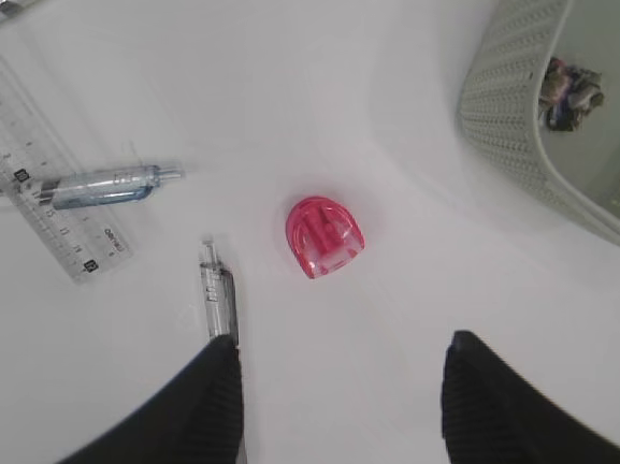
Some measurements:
Prompt: If a grasp were aimed at the exact centre of this view, on which side of the basket at pixel x=506, y=119 would the gripper close, right or left? Format: JSON
Response: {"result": "left"}

Prompt: Is the strip of image to the left of the basket at pixel x=506, y=119 narrower than the strip to its right? Format: JSON
Response: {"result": "no"}

